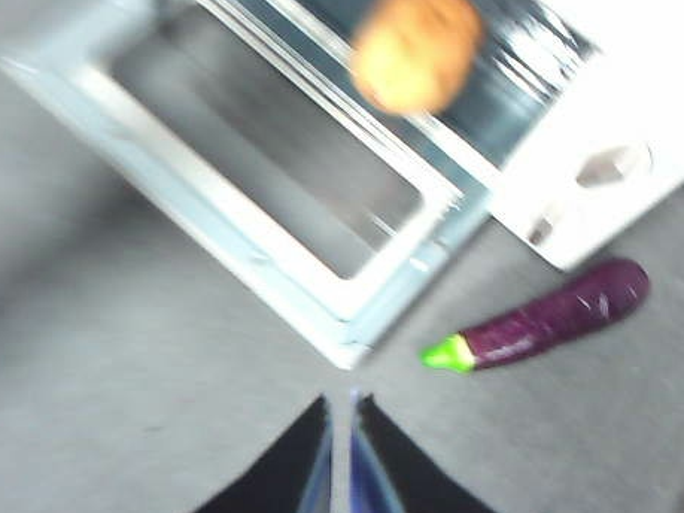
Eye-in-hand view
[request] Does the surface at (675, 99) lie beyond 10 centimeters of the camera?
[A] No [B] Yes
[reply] [B] Yes
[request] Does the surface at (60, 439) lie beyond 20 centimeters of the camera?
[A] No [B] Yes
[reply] [B] Yes
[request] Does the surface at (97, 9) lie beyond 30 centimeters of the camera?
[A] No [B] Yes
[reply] [B] Yes
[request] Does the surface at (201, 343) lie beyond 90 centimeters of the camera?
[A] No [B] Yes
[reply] [A] No
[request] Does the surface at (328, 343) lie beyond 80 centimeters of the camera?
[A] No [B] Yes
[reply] [A] No
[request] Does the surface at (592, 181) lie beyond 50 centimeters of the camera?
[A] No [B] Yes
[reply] [A] No
